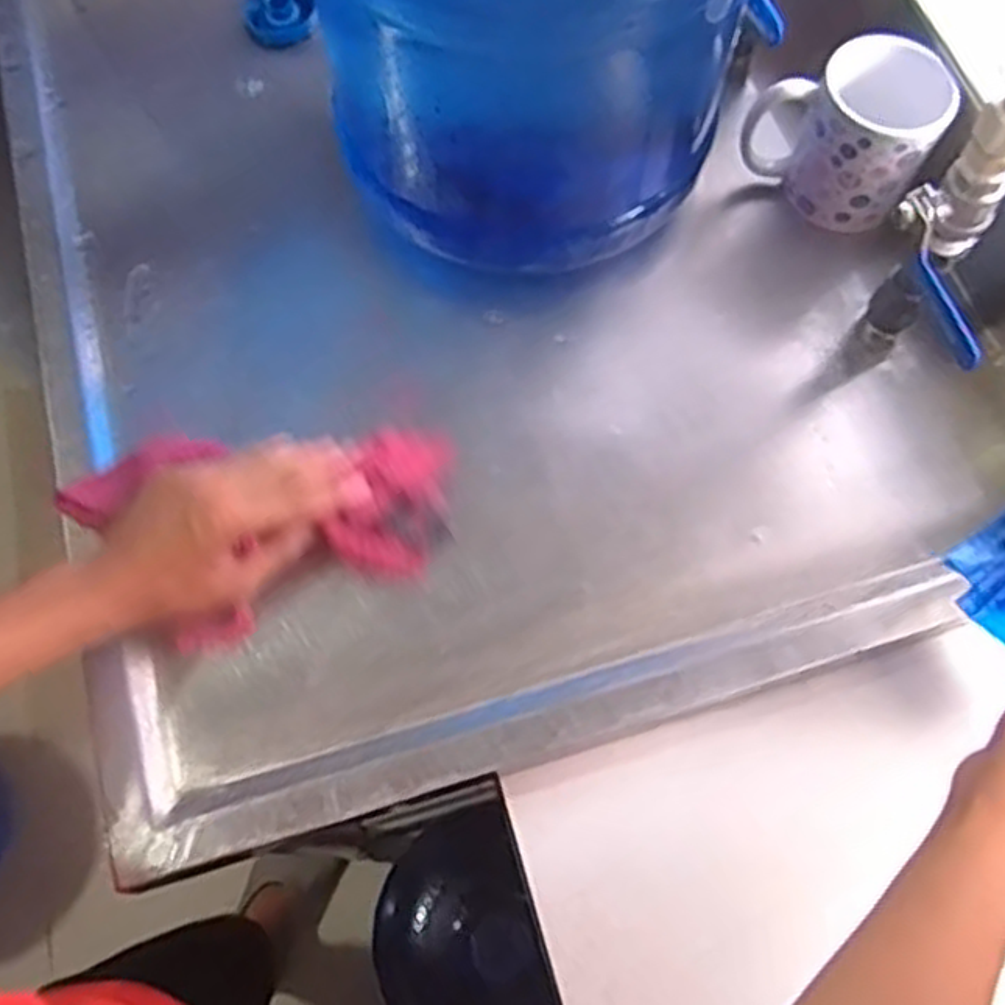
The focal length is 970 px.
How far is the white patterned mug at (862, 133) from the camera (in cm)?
65.8
